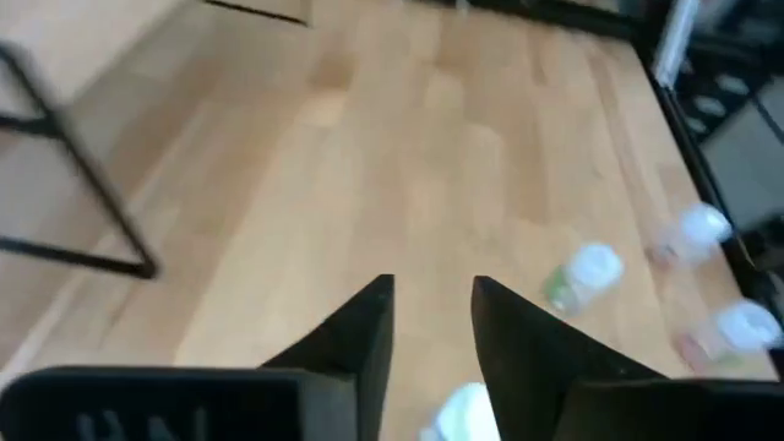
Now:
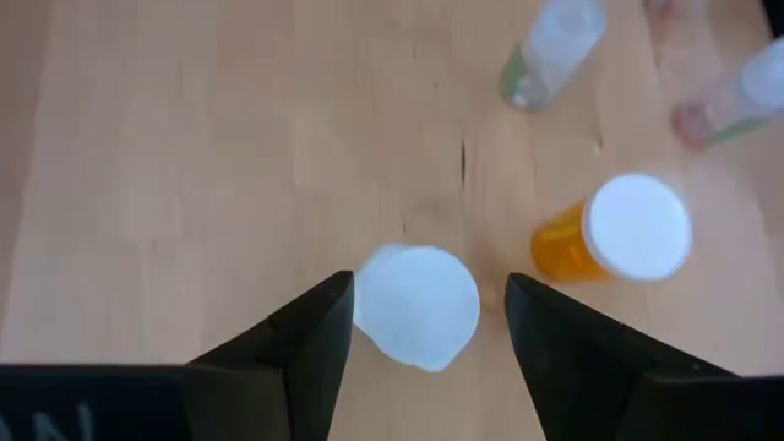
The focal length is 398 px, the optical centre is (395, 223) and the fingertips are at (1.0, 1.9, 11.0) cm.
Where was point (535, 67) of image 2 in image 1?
[571, 284]
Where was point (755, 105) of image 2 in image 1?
[731, 344]
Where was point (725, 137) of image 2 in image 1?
[716, 365]
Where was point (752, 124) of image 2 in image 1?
[735, 362]
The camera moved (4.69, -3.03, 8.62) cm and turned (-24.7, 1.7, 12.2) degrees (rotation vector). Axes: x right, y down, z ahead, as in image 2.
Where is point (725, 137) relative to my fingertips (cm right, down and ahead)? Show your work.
In image 1: (716, 365)
Lens distortion: small
With the camera's turn undone = (716, 365) rotated by (24.7, -1.7, -12.2) degrees = (694, 122)
Shift in x = 694 - 725 = -31 px
Pixels from centre = 694 - 395 = 299 px
Depth = (focal length * move right - pixels from centre * move ahead) / shift = (398 * 4.69 - 299 * 8.62) / (-31) = (1866.62 - 2577.38) / (-31) = -710.76 / (-31) = 22.9 cm
Right of the camera ≈ 19.3 cm
Down from the camera ≈ -5.0 cm
From the fingertips = (right, down, depth) - fingertips = (19.3, -5.0, 22.9) - (1.0, 1.9, 11.0) = (18.3, -6.9, 11.9) cm
Between the fingers? no
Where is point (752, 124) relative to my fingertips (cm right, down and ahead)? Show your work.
In image 1: (735, 362)
Lens distortion: small
With the camera's turn undone = (735, 362) rotated by (24.7, -1.7, -12.2) degrees = (713, 115)
Shift in x = 713 - 752 = -39 px
Pixels from centre = 713 - 395 = 318 px
Depth = (focal length * move right - pixels from centre * move ahead) / shift = (398 * 4.69 - 318 * 8.62) / (-39) = (1866.62 - 2741.16) / (-39) = -874.54 / (-39) = 22.4 cm
Right of the camera ≈ 20.4 cm
Down from the camera ≈ -5.7 cm
From the fingertips = (right, down, depth) - fingertips = (20.4, -5.7, 22.4) - (1.0, 1.9, 11.0) = (19.4, -7.6, 11.4) cm
Between the fingers? no
